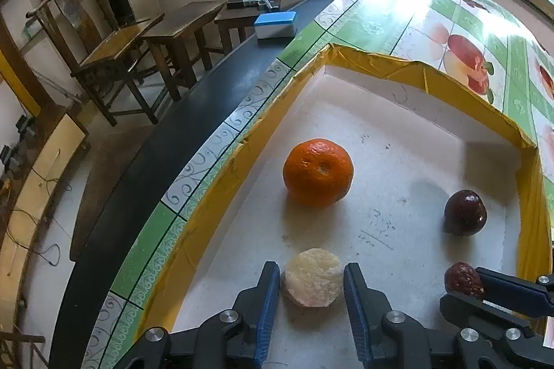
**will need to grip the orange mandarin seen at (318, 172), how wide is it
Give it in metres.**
About 0.036 m.

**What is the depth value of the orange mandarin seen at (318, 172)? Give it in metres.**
About 0.118 m.

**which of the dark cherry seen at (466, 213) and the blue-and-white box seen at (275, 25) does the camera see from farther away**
The blue-and-white box.

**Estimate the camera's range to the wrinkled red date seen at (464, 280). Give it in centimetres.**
About 11.1 cm.

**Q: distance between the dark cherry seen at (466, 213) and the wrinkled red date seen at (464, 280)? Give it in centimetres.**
About 4.2 cm.

